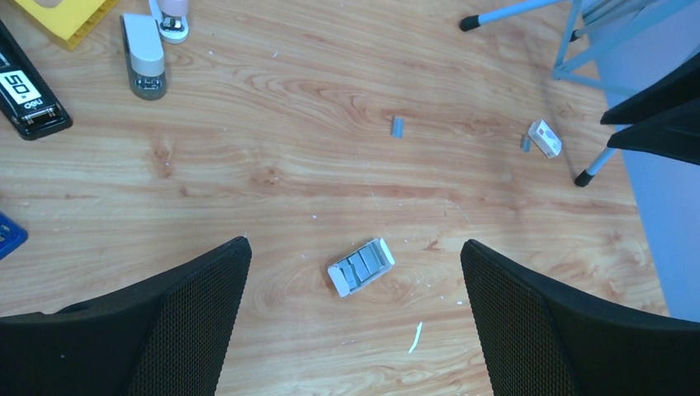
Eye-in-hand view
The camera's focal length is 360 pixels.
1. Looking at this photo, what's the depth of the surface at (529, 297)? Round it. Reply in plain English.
The surface at (529, 297) lies at roughly 9 cm from the camera.
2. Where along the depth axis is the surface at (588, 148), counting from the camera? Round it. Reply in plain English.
Seen from the camera, the surface at (588, 148) lies at a depth of 63 cm.
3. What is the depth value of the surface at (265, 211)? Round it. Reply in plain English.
The estimated depth of the surface at (265, 211) from the camera is 32 cm.
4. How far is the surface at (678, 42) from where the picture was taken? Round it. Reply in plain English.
The camera is separated from the surface at (678, 42) by 65 cm.
